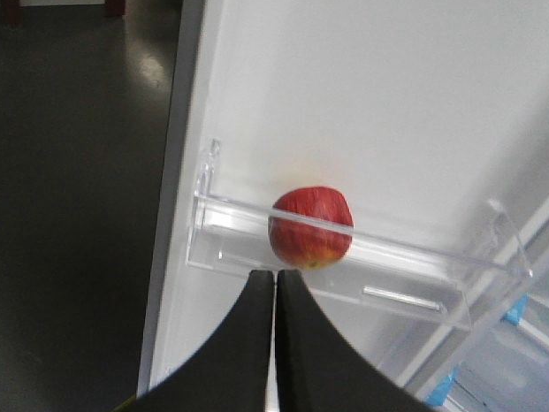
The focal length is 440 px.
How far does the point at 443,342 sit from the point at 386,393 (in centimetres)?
50.9

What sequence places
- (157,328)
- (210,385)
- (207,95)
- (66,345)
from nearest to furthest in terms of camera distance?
(210,385)
(207,95)
(157,328)
(66,345)

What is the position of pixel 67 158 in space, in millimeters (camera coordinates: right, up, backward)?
(-968, 223, -2069)

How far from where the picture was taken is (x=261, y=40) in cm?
32.9

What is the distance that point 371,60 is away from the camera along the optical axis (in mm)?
340

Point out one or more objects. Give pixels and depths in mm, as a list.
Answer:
- apple (310, 226): 372 mm

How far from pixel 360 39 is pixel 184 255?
25.6 cm

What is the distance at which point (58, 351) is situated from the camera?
54.18 inches

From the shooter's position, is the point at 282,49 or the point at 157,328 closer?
the point at 282,49

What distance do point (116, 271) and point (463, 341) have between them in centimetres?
140.8

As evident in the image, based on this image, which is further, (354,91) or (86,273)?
(86,273)

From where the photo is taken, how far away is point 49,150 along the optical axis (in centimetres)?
208.1

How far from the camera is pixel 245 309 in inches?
3.84

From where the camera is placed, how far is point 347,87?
0.354 m

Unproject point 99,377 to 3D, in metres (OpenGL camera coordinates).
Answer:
(-0.525, -0.514, -1.349)

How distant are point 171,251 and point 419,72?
27.7 centimetres

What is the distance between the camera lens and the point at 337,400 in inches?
2.65

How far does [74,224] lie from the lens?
1776 millimetres
